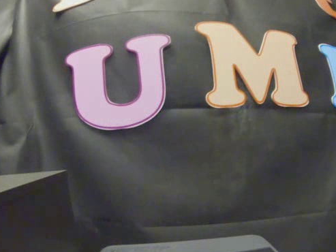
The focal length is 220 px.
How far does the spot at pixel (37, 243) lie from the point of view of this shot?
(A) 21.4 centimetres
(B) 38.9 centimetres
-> (A)
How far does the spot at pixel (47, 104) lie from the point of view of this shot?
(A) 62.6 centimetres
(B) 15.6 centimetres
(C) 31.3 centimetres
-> (A)
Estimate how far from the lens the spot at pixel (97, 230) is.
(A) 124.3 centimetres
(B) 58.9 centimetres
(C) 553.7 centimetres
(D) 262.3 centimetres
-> (B)
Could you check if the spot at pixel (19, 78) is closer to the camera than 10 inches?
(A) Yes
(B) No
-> (B)
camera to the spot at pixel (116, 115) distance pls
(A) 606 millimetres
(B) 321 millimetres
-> (A)
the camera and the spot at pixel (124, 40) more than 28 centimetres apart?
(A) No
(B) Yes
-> (B)
